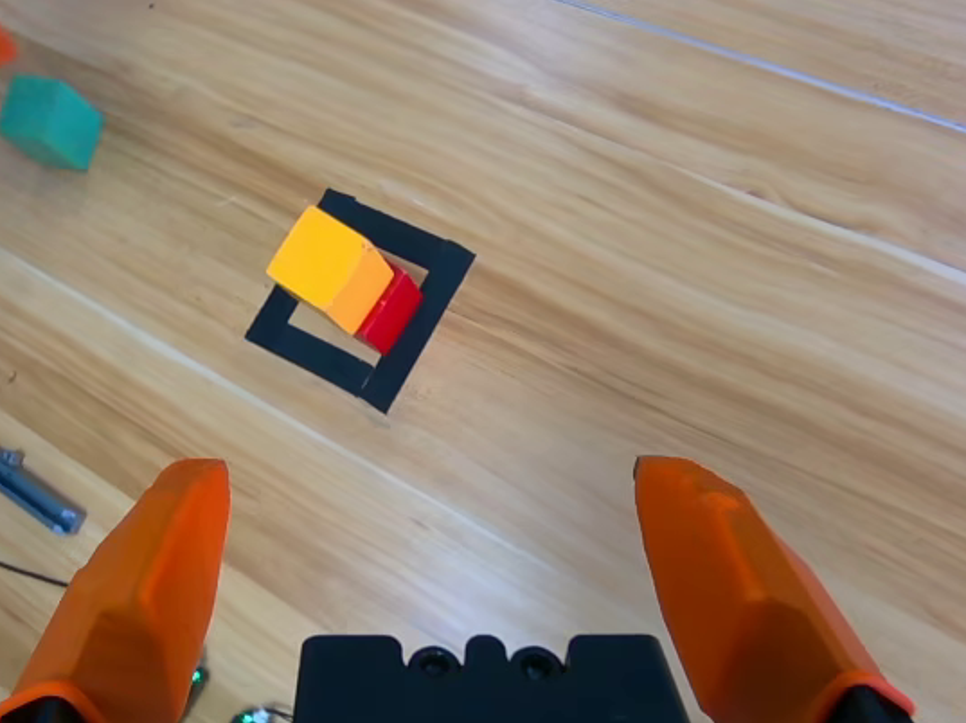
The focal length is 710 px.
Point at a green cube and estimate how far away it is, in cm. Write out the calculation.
Pixel: (51, 123)
Edges: (39, 160), (64, 83)
Span in the image = √((64 − 39)² + (160 − 83)²) = 81 px
True span ≈ 5.3 cm
Distance from the camera = focal length × true span ÷ span in the image = 710 × 5.3 ÷ 81 = 46.5 cm
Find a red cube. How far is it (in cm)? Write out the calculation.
Pixel: (398, 303)
Edges: (374, 345), (409, 276)
Span in the image = √((409 − 374)² + (345 − 276)²) = 77 px
True span ≈ 4.1 cm
Distance from the camera = focal length × true span ÷ span in the image = 710 × 4.1 ÷ 77 = 37.8 cm
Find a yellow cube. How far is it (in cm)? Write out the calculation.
Pixel: (326, 265)
Edges: (288, 237), (376, 299)
Span in the image = √((376 − 288)² + (299 − 237)²) = 108 px
True span ≈ 5.1 cm
Distance from the camera = focal length × true span ÷ span in the image = 710 × 5.1 ÷ 108 = 33.5 cm
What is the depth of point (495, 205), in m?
0.393
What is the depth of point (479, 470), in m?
0.377
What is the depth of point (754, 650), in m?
0.104
